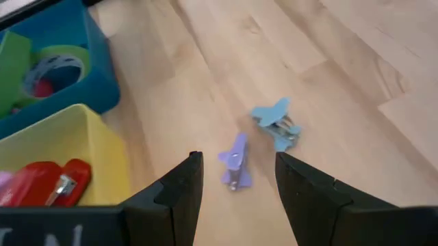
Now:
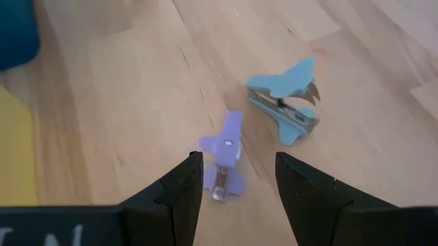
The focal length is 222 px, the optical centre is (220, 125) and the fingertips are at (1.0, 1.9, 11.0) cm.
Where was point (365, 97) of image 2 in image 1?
[341, 113]
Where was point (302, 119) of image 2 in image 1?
[290, 135]
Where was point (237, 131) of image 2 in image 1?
[242, 147]
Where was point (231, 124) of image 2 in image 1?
[238, 142]
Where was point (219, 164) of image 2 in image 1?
[230, 169]
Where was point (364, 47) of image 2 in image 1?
[344, 73]
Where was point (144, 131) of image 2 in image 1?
[186, 149]
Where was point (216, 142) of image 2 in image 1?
[228, 155]
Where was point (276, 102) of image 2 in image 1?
[271, 125]
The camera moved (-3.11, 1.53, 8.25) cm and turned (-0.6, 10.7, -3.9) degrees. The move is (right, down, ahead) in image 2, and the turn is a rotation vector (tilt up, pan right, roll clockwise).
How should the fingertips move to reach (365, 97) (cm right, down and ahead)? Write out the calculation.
Match in image 1: (341, 113)
Lens distortion: small
Without the rotation = (341, 113) rotated by (0.6, -10.7, 3.9) degrees = (292, 118)
Disparity in x = 292 - 365 = -73 px
Pixels from centre = 292 - 220 = 72 px
Depth = (focal length * move right - pixels from centre * move ahead) / disparity = (222 * (-3.11) - 72 * 8.25) / (-73) = (-690.42 - 594) / (-73) = -1284.42 / (-73) = 17.6 cm
Right of the camera = (x - centre x) * depth / focal length = (365 - 220) * 17.6 / 222 = 11.5 cm
Down from the camera = (y - centre y) * depth / focal length = (97 - 125) * 17.6 / 222 = -2.2 cm
From the fingertips = (right, down, depth) - fingertips = (11.5, -2.2, 17.6) - (1.0, 1.9, 11.0) = (10.5, -4.1, 6.6) cm
Between the fingers? no
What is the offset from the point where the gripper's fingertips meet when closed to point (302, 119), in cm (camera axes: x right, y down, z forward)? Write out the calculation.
Match in image 1: (290, 135)
Lens distortion: small
Without the rotation = (290, 135) rotated by (0.6, -10.7, 3.9) degrees = (246, 135)
Disparity in x = 246 - 302 = -56 px
Pixels from centre = 246 - 220 = 26 px
Depth = (focal length * move right - pixels from centre * move ahead) / disparity = (222 * (-3.11) - 26 * 8.25) / (-56) = (-690.42 - 214.5) / (-56) = -904.92 / (-56) = 16.2 cm
Right of the camera = (x - centre x) * depth / focal length = (302 - 220) * 16.2 / 222 = 6.0 cm
Down from the camera = (y - centre y) * depth / focal length = (119 - 125) * 16.2 / 222 = -0.4 cm
From the fingertips = (right, down, depth) - fingertips = (6.0, -0.4, 16.2) - (1.0, 1.9, 11.0) = (5.0, -2.3, 5.2) cm
Between the fingers? no
